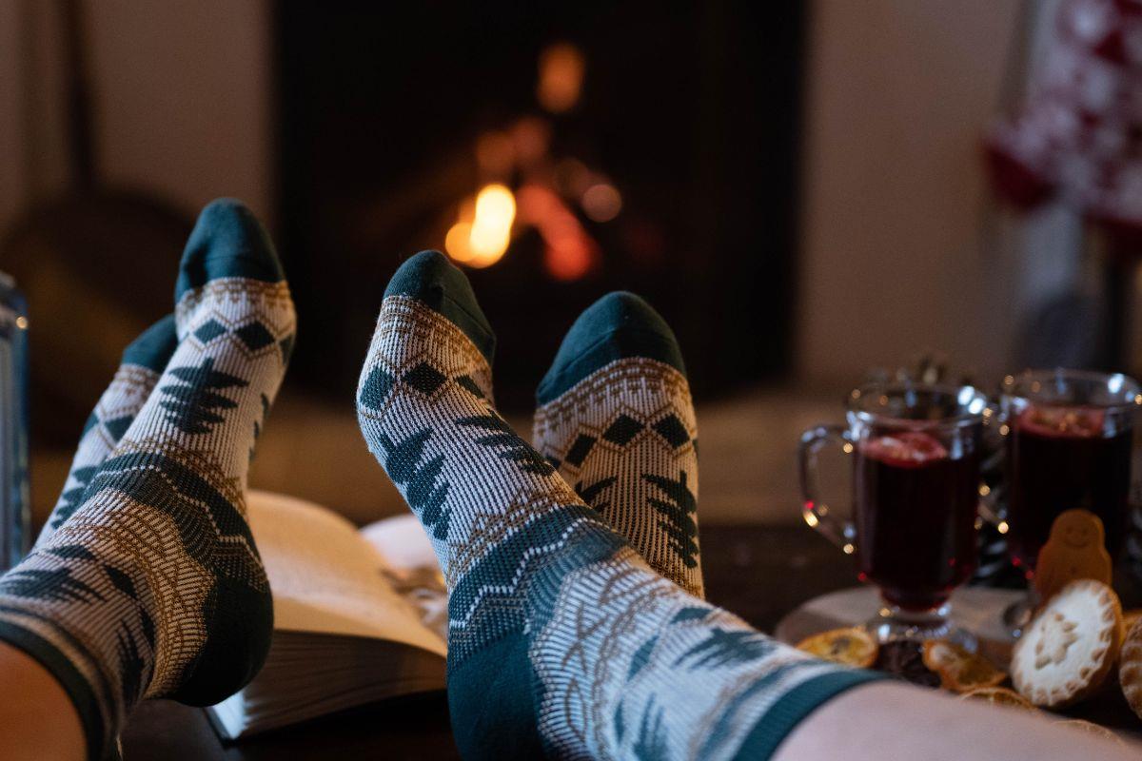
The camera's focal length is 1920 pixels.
Prompt: How much is the width of the patterned sock near 628,431 in inches? Answer in JSON.
Response: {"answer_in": 3.6}

Prompt: Can you estimate how long the pastry with decorative top near 1069,645 is in inches? Answer in JSON.
Response: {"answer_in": 2.7}

Prompt: Does the glass mug near 907,498 fit in 2 in of space side to side? Answer in JSON.
Response: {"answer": false}

Prompt: Tell me which of the patterned sock near 628,431 and the pastry with decorative top near 1069,645 is more distant from the lens. Answer in JSON.
Response: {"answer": "patterned sock"}

Prompt: I'm curious how long the glass mug near 907,498 is. [inches] Answer in JSON.
Response: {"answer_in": 5.4}

